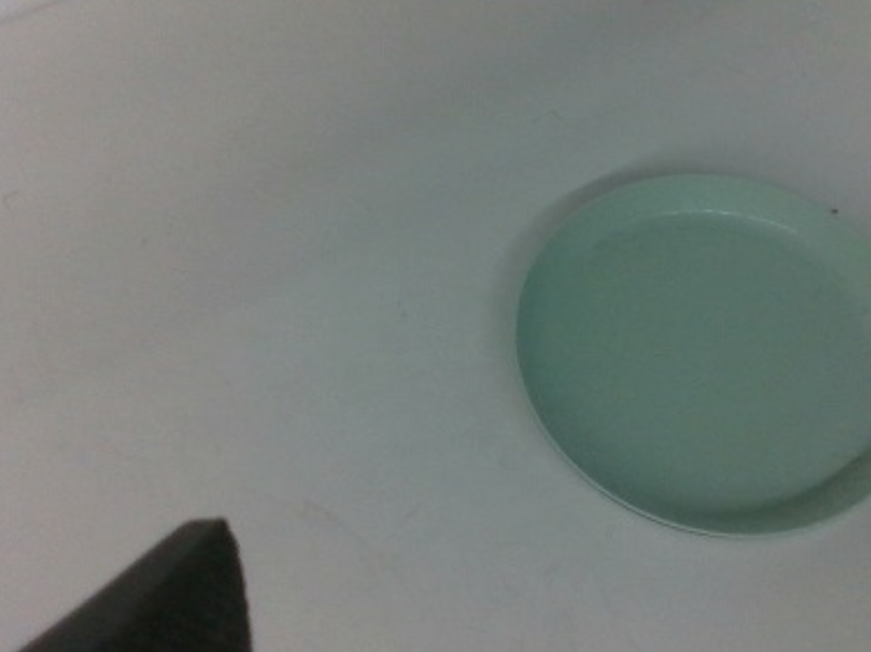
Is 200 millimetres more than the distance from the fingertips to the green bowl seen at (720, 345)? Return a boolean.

false

